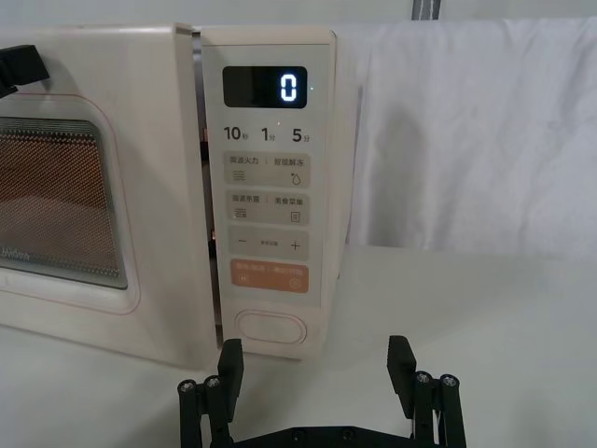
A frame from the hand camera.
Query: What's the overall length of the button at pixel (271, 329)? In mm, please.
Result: 57 millimeters
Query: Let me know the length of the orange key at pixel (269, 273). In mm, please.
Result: 58 millimeters
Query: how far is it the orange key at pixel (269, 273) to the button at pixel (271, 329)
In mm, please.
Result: 51 millimeters
